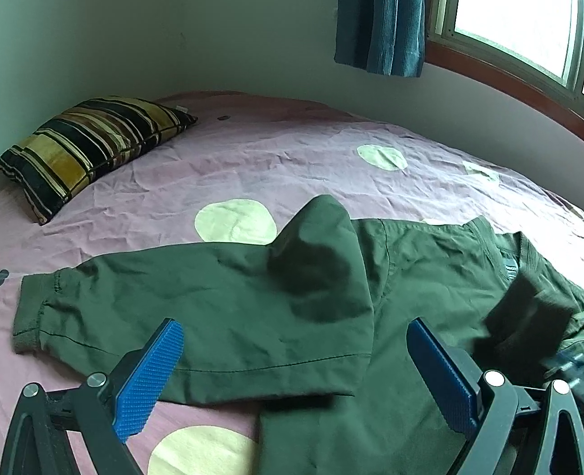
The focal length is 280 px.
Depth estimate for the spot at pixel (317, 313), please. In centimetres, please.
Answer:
22.5 cm.
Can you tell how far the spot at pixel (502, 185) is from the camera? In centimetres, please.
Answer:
49.1 cm.
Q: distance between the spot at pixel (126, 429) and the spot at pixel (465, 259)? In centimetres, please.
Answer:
35.6 cm.
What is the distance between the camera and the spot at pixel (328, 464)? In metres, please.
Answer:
0.132 m.
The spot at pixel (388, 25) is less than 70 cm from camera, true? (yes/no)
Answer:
Yes.
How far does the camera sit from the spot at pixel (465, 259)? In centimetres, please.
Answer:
29.4 cm.
